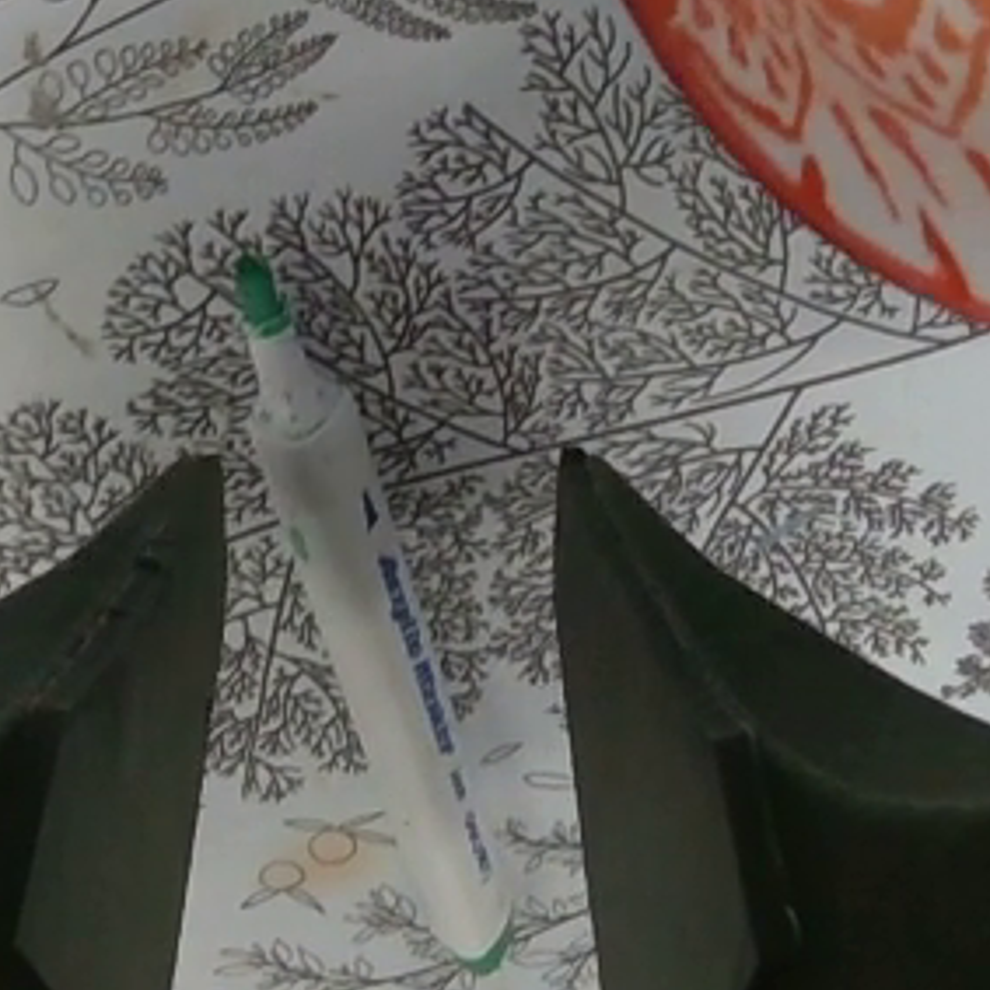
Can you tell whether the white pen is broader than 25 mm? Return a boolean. False
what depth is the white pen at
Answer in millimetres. Its depth is about 159 mm.
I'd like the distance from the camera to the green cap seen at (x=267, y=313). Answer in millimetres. Close to 151 mm.
